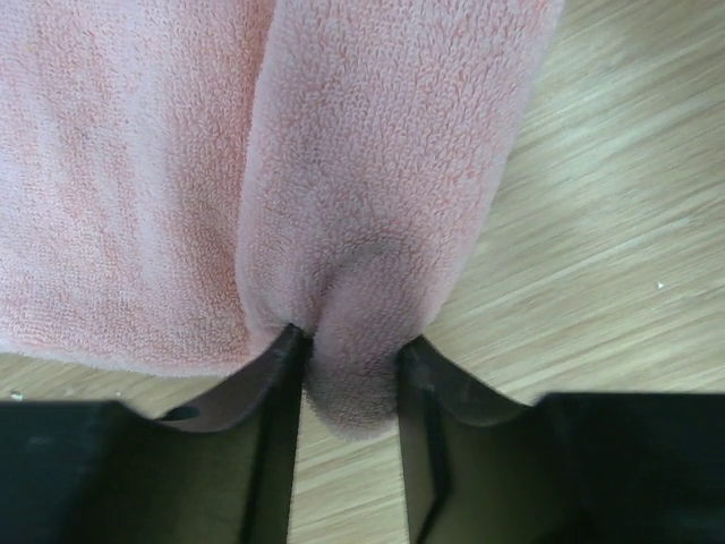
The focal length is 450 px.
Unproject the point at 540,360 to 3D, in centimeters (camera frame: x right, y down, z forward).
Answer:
(6.5, 3.2, 16.2)

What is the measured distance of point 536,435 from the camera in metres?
0.04

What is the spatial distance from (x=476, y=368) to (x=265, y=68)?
12.2 cm

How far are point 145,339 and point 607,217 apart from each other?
0.17 m

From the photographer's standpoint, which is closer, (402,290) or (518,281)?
(402,290)

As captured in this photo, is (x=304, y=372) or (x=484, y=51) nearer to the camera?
(x=484, y=51)

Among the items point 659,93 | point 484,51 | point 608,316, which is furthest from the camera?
point 608,316

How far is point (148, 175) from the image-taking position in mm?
144

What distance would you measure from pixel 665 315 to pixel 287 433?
133 mm

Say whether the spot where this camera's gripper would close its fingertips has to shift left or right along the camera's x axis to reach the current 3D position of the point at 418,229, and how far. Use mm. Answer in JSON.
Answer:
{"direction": "right", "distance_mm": 18}

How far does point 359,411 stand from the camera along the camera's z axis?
14.0 cm

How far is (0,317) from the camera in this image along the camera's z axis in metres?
0.17

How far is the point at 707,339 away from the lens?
15.4 cm

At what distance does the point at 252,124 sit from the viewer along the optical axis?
12.8 cm

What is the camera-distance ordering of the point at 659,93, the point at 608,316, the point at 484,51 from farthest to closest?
1. the point at 608,316
2. the point at 659,93
3. the point at 484,51

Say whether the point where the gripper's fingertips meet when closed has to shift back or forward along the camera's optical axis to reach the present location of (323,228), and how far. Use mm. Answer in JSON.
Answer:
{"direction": "back", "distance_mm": 26}

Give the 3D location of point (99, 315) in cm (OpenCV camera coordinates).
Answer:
(-9.8, 1.5, 16.4)

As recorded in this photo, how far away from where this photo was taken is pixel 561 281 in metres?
0.15

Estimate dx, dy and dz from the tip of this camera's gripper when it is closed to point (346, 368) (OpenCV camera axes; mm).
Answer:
(-2, 10, -18)

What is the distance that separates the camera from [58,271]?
160 millimetres

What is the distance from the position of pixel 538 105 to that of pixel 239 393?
4.49 inches

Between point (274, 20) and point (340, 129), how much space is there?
1.30 inches

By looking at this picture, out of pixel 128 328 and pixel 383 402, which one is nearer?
pixel 383 402

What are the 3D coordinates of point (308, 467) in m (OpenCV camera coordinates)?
(-0.023, 0.082, 0.187)

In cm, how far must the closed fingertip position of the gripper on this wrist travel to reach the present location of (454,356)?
4.1

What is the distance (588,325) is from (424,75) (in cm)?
10.4

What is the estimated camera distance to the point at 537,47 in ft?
0.36
